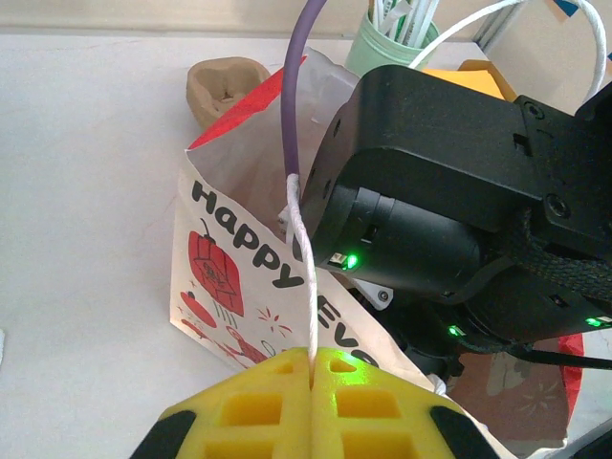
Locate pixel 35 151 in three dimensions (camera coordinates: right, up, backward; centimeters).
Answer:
(-31.2, 8.9, -42.9)

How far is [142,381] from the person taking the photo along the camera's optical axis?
0.344m

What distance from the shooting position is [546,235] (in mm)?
98

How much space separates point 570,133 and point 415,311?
0.105 meters

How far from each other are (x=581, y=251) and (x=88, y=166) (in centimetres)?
47.7

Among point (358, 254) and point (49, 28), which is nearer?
point (358, 254)

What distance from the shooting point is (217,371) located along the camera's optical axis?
0.366 metres

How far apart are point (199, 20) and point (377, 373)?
0.688m

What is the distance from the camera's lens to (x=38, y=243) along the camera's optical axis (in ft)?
1.246

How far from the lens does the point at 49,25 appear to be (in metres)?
0.545

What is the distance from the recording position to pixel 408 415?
0.202 feet

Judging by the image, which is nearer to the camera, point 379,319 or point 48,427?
point 379,319

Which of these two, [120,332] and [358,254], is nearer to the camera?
[358,254]

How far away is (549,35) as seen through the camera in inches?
29.84

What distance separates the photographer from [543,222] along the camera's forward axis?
0.097 metres

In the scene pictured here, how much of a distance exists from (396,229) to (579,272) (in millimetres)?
52

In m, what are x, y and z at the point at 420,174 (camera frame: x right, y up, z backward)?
(0.029, 0.014, -0.097)

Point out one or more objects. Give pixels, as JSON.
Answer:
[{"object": "bag", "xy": [239, 259]}]
